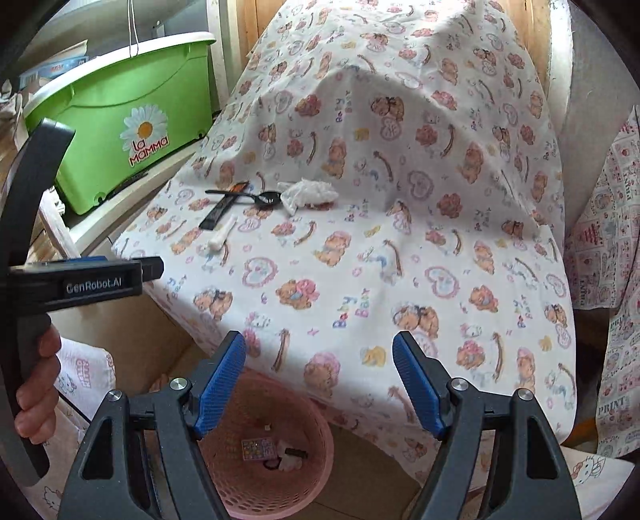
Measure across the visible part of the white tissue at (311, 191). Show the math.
Actual size ≈ 6.1 cm
Edge pixels: (282, 202), (331, 185)
Apparent size = √((331 − 282)² + (202 − 185)²) = 52 px
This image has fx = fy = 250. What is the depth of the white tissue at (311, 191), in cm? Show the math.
Distance from the camera = focal length × actual size / apparent size = 250 × 6.1 / 52 = 29.3 cm
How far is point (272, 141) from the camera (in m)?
0.294
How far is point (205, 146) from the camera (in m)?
0.384
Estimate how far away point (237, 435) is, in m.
0.429
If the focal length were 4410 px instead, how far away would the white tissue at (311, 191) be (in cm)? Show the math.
Distance from the camera = focal length × actual size / apparent size = 4410 × 6.1 / 52 = 517.3 cm
